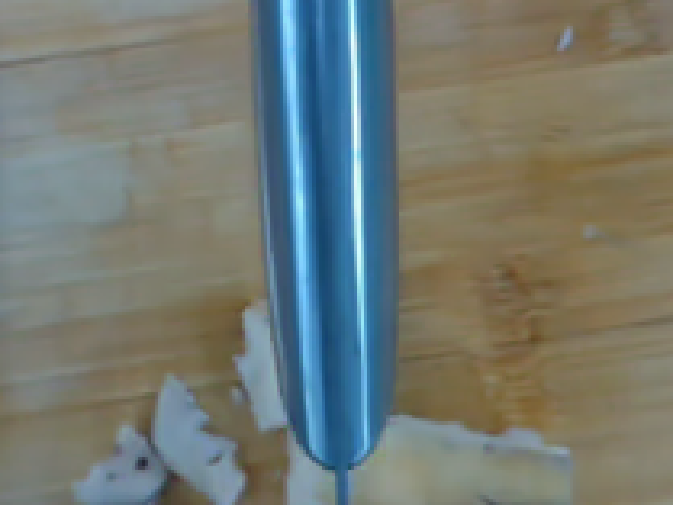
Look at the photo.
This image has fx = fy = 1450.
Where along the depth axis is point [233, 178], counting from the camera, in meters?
0.331 m
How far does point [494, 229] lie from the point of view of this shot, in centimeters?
32.9 cm
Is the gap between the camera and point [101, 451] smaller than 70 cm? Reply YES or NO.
YES
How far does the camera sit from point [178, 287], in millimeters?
332 mm
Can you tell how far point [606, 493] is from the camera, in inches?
13.0 in
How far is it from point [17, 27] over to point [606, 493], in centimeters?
17.1 cm
